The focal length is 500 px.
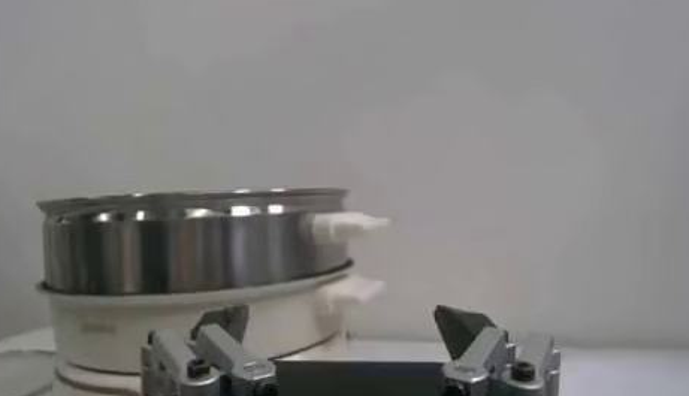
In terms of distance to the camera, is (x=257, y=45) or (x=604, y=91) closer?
(x=604, y=91)

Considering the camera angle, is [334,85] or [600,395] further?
[334,85]

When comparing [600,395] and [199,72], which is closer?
[600,395]

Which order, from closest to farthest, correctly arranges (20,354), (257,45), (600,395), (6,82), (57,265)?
(57,265)
(600,395)
(20,354)
(257,45)
(6,82)

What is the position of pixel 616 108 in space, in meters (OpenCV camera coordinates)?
(0.343, -0.113, 0.641)

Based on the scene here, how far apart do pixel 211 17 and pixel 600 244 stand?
2.155 ft

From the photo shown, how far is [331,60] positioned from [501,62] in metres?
0.241

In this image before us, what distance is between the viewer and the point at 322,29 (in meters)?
0.741

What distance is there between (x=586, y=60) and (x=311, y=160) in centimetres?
39.8

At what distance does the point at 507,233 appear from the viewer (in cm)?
68.8

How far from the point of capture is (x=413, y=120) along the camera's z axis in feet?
2.341

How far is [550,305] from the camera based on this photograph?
2.214ft

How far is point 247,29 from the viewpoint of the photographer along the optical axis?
0.771 meters

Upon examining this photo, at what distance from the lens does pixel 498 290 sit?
695 millimetres

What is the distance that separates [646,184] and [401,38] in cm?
37.1

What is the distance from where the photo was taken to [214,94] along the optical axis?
806 millimetres

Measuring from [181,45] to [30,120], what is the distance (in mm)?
353

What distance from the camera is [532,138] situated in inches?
26.45

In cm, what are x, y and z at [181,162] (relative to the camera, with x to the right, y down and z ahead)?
(-27.9, -6.1, 83.4)

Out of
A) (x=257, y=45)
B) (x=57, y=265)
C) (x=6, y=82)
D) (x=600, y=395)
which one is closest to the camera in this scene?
(x=57, y=265)

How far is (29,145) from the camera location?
908mm

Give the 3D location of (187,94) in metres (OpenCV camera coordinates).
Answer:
(-0.263, -0.172, 0.818)

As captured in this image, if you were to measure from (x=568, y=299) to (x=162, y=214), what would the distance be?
0.550 m
